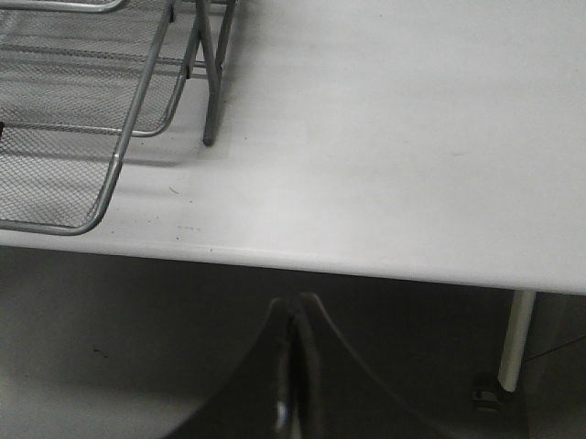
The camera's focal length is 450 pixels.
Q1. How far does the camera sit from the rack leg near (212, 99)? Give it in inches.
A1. 18.0

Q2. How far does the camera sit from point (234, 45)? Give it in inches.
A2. 20.0

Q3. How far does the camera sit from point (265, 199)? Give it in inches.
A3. 16.4

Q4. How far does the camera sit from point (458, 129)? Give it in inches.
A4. 17.8

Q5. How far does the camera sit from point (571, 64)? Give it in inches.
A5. 19.4

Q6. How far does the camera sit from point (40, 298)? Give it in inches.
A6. 45.3

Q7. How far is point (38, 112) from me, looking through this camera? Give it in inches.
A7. 18.0

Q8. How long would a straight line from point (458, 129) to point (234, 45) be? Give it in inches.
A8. 10.2

